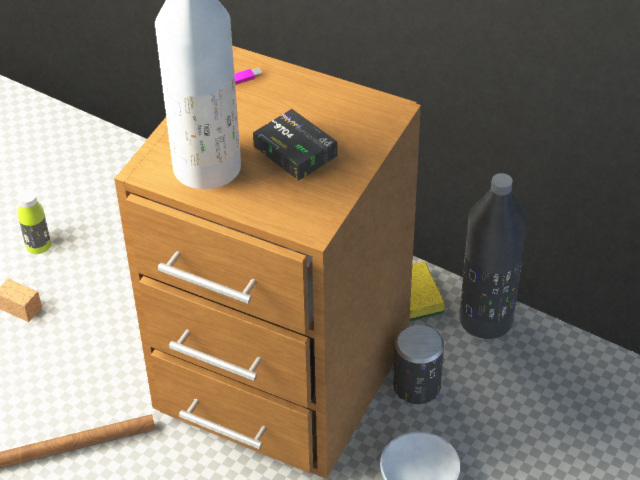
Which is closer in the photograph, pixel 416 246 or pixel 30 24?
pixel 416 246

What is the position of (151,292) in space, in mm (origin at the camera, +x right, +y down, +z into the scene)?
(-231, 72, 1907)

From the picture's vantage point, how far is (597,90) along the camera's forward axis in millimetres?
2307

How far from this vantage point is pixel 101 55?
300.1 cm

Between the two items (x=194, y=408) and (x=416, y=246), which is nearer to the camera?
(x=194, y=408)

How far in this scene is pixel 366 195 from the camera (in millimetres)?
1785

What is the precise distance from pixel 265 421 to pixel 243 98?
18.33 inches

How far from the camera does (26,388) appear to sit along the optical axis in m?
2.176

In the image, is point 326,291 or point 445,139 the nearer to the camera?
point 326,291

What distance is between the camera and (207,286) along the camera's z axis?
1.774 m

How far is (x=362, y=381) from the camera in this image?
81.15 inches

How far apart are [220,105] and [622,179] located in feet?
3.171

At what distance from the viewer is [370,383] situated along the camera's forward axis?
2.108 m

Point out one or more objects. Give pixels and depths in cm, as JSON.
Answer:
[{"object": "box", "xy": [19, 300], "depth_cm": 224.6}, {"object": "USB stick", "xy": [247, 75], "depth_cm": 191.6}]

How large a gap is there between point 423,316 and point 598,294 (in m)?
0.510

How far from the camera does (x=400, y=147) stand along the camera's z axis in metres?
1.855

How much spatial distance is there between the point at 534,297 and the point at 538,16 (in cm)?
66.3

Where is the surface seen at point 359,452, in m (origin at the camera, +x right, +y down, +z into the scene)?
(0.059, 0.318, 2.085)
